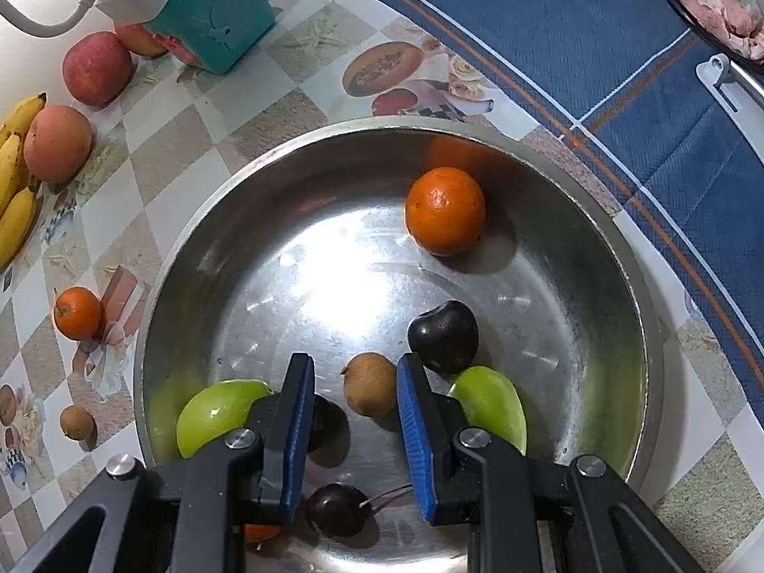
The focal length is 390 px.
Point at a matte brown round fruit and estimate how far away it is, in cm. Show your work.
Position in the image: (369, 385)
Opposite edges: (368, 352), (369, 417)
Size in pixels = √((369 − 368)² + (417 − 352)²) = 65 px
True size ≈ 2.5 cm
Depth = focal length × true size ÷ size in pixels = 390 × 2.5 ÷ 65 = 15.0 cm
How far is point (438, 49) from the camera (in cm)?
20.6
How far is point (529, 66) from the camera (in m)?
0.188
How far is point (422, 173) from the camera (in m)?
0.174
